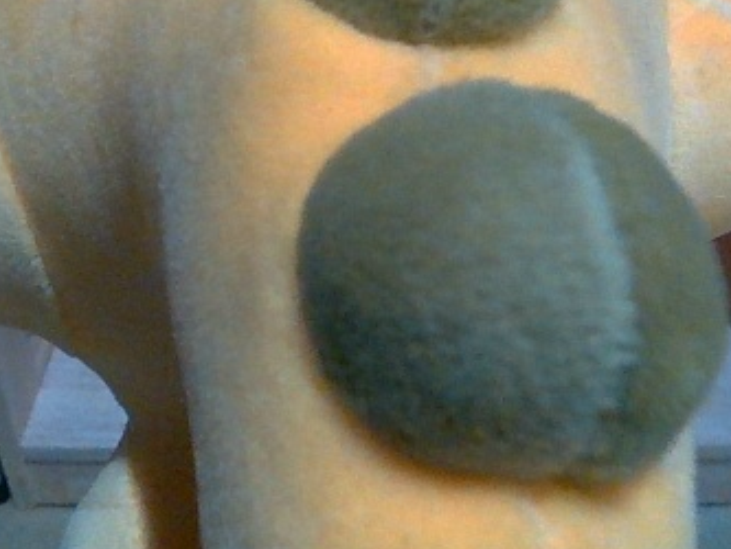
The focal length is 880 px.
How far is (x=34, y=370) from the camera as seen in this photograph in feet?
2.472

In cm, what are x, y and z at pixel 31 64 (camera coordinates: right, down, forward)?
(-4.0, -2.5, 9.9)

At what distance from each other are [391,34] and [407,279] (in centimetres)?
1.9

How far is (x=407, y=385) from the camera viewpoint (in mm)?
49

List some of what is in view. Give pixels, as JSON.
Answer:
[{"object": "plush toy", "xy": [246, 99]}]

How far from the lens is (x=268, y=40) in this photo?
0.061m

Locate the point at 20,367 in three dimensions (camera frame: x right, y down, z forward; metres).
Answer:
(-0.292, 0.079, 0.725)

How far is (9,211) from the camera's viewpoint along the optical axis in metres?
0.108

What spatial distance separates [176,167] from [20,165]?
0.151 ft

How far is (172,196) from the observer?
69 millimetres

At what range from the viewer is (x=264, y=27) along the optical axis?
0.061m

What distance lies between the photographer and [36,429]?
0.728m

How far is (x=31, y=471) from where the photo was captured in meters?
0.720
